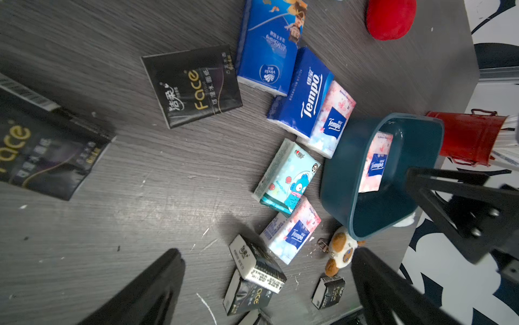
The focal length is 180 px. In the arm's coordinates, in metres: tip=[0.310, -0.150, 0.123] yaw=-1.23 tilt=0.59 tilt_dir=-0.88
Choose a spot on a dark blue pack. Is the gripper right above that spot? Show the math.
Dark blue pack: pixel (294, 110)
Where the gripper would land: (206, 185)
Gap right in the image ≈ 0.084 m
Gap up in the image ≈ 0.068 m
Image right, in the arm's axes = (cos(yaw), sin(yaw)) = (cos(-1.23), sin(-1.23)) = (0.334, -0.942)
Image up, in the arm's axes = (-sin(yaw), cos(yaw)) = (0.942, 0.334)
Move = gap right × image right + gap up × image up = 0.084 × (0.334, -0.942) + 0.068 × (0.942, 0.334) = (0.092, -0.056) m
New position = tip + move = (0.310, -0.150) + (0.092, -0.056) = (0.402, -0.206) m
Distance to move = √(0.092² + (-0.056)²) = 0.108 m
Lined up (within 0.02 m)? 0.108 ≥ 0.02, so no
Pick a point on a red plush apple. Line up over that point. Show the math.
Red plush apple: pixel (390, 18)
Where the gripper would land: (206, 185)
Gap right in the image ≈ 0.226 m
Gap up in the image ≈ 0.166 m
Image right, in the arm's axes = (cos(yaw), sin(yaw)) = (cos(-1.23), sin(-1.23)) = (0.334, -0.942)
Image up, in the arm's axes = (-sin(yaw), cos(yaw)) = (0.942, 0.334)
Move = gap right × image right + gap up × image up = 0.226 × (0.334, -0.942) + 0.166 × (0.942, 0.334) = (0.232, -0.157) m
New position = tip + move = (0.310, -0.150) + (0.232, -0.157) = (0.542, -0.307) m
Distance to move = √(0.232² + (-0.157)²) = 0.280 m
Lined up before moving (within 0.02 m)? 0.280 ≥ 0.02, so no
